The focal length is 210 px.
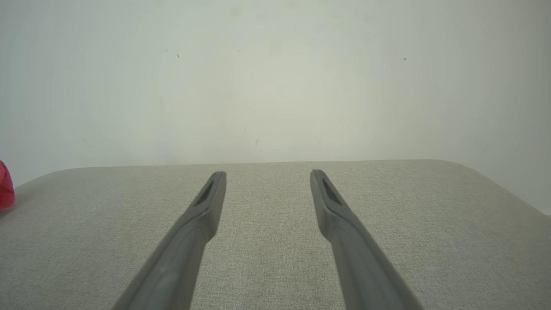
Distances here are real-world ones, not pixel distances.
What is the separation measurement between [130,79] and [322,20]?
55.1cm

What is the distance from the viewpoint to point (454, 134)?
0.582 metres

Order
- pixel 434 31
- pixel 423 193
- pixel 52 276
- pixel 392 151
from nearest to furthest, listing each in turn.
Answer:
1. pixel 52 276
2. pixel 423 193
3. pixel 434 31
4. pixel 392 151

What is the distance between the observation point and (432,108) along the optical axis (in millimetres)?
560

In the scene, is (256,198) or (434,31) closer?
(256,198)

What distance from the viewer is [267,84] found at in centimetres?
57.6

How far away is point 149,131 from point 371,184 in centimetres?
66.1

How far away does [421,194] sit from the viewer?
334 mm

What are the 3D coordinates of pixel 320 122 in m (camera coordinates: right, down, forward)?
(0.127, -0.140, 0.606)

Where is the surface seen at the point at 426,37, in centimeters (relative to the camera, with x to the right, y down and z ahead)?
(35.6, -31.9, 48.9)

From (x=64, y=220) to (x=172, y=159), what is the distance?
1.347 feet

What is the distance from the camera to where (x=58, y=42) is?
0.574 m

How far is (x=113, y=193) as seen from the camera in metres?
0.374

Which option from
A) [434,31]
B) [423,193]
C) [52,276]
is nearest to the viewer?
[52,276]

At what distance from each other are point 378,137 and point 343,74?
0.204 meters

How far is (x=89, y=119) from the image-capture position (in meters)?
0.668

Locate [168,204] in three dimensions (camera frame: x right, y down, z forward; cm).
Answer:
(-17.3, 5.3, 34.0)

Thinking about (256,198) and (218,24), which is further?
(218,24)

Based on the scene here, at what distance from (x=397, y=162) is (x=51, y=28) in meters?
0.987

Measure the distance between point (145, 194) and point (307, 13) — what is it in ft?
1.728

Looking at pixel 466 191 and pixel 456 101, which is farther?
pixel 456 101

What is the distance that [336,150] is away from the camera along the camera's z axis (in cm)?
63.7

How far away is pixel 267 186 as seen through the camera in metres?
0.376
